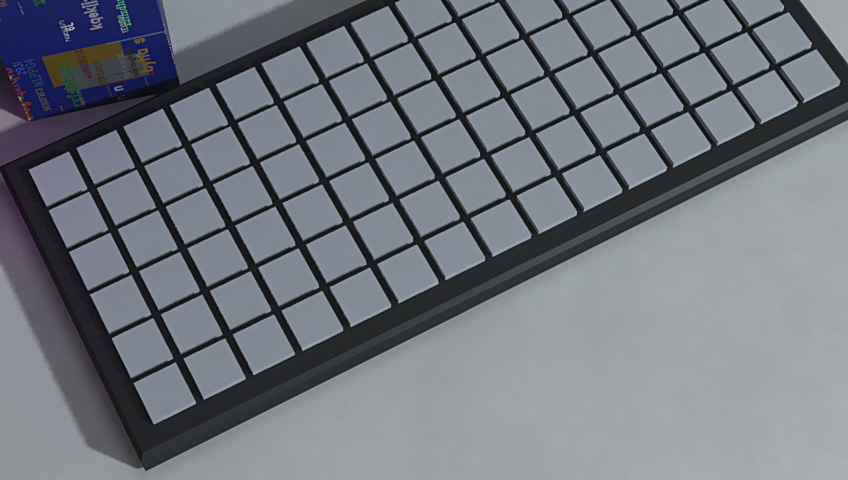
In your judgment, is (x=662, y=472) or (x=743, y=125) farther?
(x=743, y=125)

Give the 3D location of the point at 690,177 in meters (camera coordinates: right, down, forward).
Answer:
(0.098, -0.023, 0.623)

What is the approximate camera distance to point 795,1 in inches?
25.79

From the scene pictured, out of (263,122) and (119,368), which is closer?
(119,368)

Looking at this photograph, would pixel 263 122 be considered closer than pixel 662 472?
No

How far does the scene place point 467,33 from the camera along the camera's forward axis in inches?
25.62

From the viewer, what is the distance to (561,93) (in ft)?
2.096

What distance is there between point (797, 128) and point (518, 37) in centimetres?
11.0

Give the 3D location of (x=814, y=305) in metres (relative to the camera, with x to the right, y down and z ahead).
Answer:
(0.141, 0.024, 0.615)

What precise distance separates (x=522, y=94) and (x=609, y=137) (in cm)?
3.7

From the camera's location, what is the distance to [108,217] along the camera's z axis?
2.030 feet

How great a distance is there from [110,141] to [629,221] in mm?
194

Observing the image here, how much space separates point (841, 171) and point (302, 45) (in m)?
0.209

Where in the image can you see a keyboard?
(394, 182)

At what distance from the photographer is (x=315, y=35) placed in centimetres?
65.1

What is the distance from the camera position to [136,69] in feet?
2.094

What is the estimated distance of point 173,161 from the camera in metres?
0.625

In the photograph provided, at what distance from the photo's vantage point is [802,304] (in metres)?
0.615
